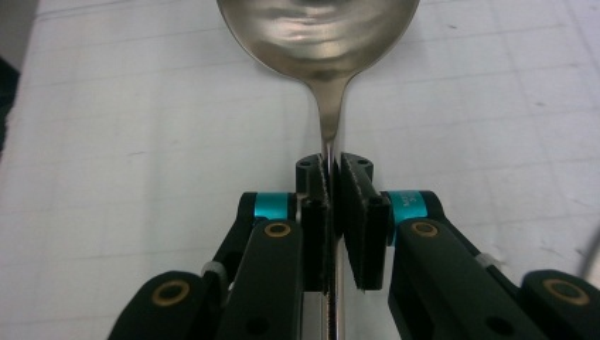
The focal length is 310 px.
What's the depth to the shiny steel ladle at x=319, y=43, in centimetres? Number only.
11.6
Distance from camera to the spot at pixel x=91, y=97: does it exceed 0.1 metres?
yes
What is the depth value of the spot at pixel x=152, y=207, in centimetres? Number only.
11.6
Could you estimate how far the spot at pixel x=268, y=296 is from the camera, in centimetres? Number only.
4.8
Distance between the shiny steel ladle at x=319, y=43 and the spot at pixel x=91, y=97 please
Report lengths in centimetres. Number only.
10.2
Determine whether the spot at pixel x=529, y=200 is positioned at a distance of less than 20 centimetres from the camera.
yes
